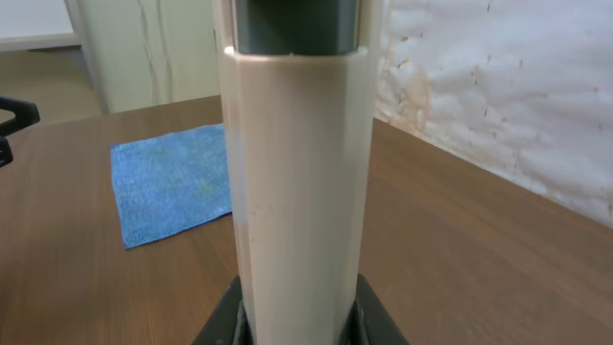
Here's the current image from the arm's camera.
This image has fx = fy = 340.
Is the counter at (465, 277) nearer the camera than the point at (296, 273), or is it the reverse?
A. the point at (296, 273)
B. the counter at (465, 277)
A. the point at (296, 273)
How far does the camera sit from the cloth at (171, 195)?
A. 18 inches
B. 11 inches
A. 18 inches
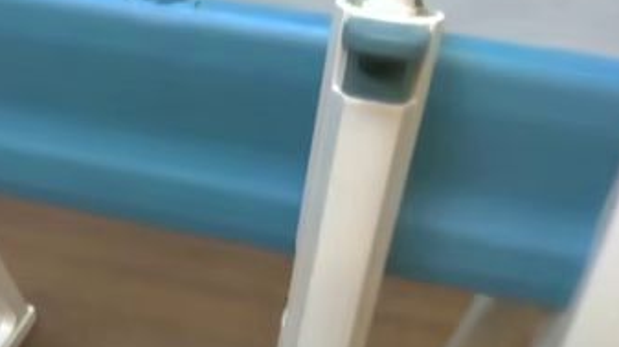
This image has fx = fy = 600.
How far does the camera sit from the point at (35, 39)?
A. 12 inches
B. 19 inches
C. 7 inches
D. 4 inches
C. 7 inches
